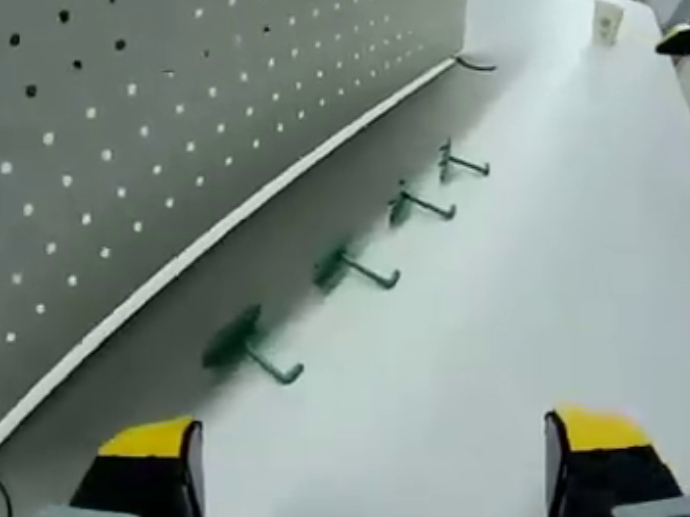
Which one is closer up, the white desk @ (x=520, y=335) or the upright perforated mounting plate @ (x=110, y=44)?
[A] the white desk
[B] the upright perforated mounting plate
B
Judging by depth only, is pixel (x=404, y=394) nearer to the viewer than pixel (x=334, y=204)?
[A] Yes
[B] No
A
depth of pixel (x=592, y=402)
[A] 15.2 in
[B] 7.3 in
B
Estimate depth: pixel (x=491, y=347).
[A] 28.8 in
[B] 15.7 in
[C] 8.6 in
C
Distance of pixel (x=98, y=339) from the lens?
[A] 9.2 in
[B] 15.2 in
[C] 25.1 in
A
